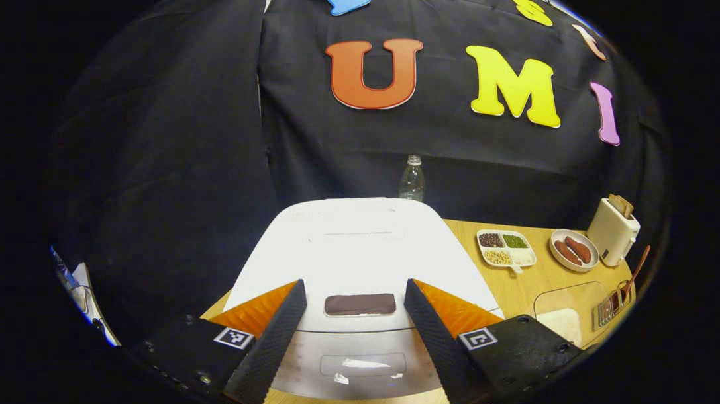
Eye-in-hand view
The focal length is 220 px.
Is it the case that the divided dish at pixel column 506, row 248 is closer to the camera than the white rice cooker at pixel column 359, row 255? Reply YES or NO.
=> NO
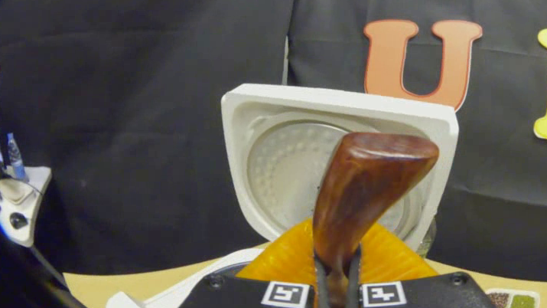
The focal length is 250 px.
Is it the case that the wooden spoon at pixel column 363, row 187 is closer to the camera than pixel column 160, row 259? Reply YES or NO.
=> YES
